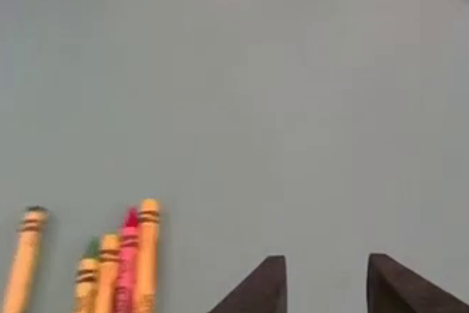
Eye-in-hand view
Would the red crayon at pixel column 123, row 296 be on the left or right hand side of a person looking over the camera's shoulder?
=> left
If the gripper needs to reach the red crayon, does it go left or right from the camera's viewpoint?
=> left
